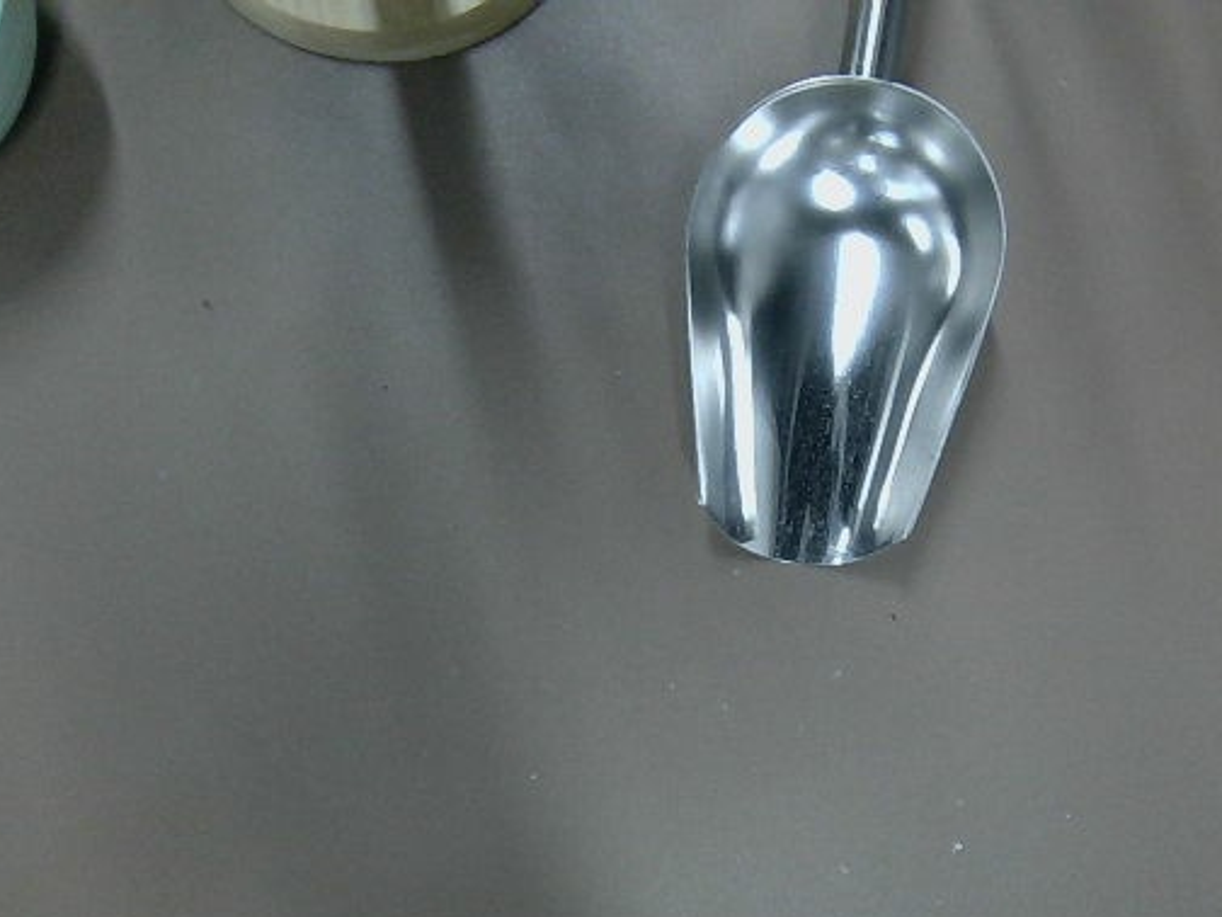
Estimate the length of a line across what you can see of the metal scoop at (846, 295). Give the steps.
Real span: about 16.8 cm
Edges: (846, 54), (846, 564)
Apparent span = 564 - 54 = 510 px
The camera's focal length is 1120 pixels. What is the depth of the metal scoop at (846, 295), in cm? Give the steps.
Depth = focal length * real span / apparent span = 1120 * 16.8 / 510 = 36.9 cm
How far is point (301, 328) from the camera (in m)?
0.37
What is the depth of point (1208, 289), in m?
0.38
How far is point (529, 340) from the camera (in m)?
0.38
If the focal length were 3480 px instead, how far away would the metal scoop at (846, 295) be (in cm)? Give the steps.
Depth = focal length * real span / apparent span = 3480 * 16.8 / 510 = 114.6 cm
